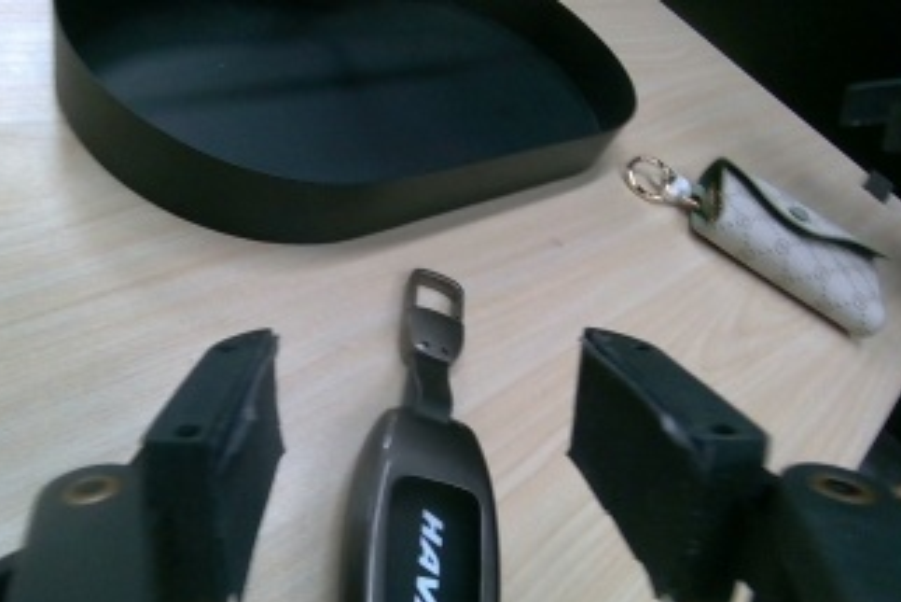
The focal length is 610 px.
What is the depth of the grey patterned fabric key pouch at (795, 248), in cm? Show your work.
True span ≈ 13.7 cm
Endpoints: (653, 158), (882, 303)
Span in pixels = √((882 - 653)² + (303 - 158)²) = 271 px
Distance = focal length · true span / span in pixels = 610 · 13.7 / 271 = 30.8 cm
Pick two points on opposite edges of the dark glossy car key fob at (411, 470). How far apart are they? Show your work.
True span ≈ 3.5 cm
Endpoints: (356, 470), (485, 470)
Span in pixels = 485 - 356 = 129 px
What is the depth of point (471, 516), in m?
0.15
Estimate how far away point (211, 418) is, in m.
0.07
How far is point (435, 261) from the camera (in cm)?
23.4
